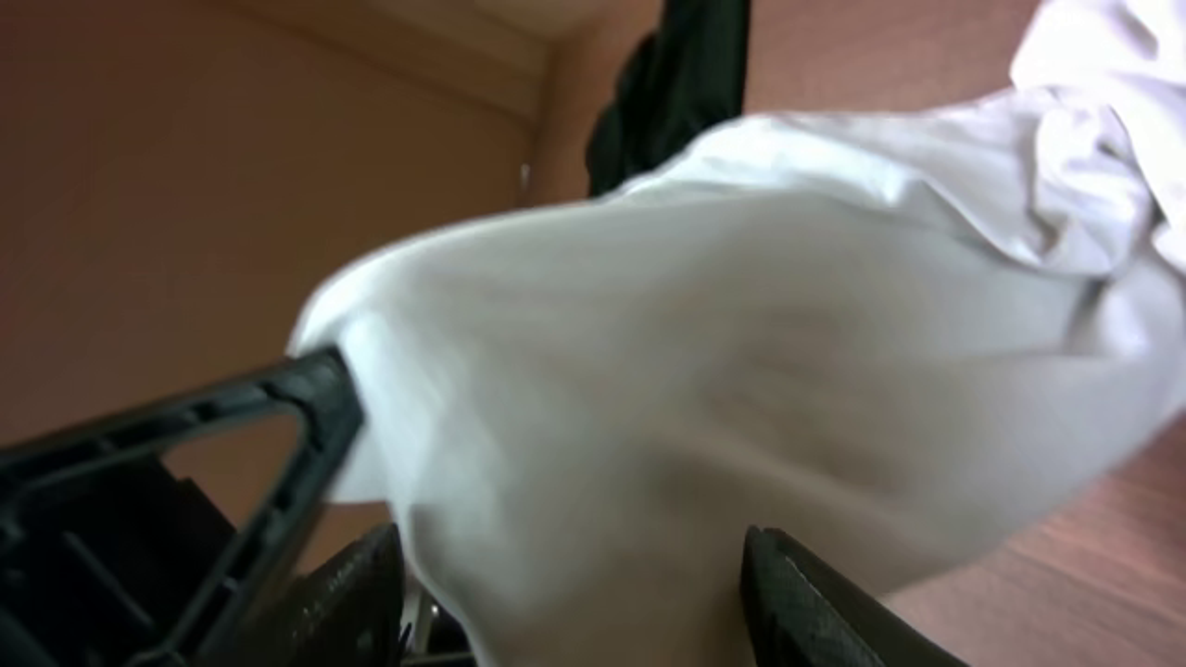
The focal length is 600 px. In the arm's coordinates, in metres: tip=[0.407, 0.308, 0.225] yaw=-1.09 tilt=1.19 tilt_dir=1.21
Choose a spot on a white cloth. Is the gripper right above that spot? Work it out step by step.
White cloth: at (834, 341)
Where the gripper would land: (672, 552)
Error right in the image ≈ 0.003 m
Error up in the image ≈ 0.046 m
Image right, in the arm's axes = (cos(yaw), sin(yaw)) = (cos(-1.09), sin(-1.09)) = (0.462, -0.887)
Image up, in the arm's axes = (-sin(yaw), cos(yaw)) = (0.887, 0.462)
Move = error right × image right + error up × image up = 0.003 × (0.462, -0.887) + 0.046 × (0.887, 0.462) = (0.042, 0.019) m
Goal = tip + move = (0.407, 0.308) + (0.042, 0.019) = (0.449, 0.327) m
Distance to move = √(0.042² + 0.019²) = 0.046 m
Lined up (within 0.02 m)? 0.046 ≥ 0.02, so no
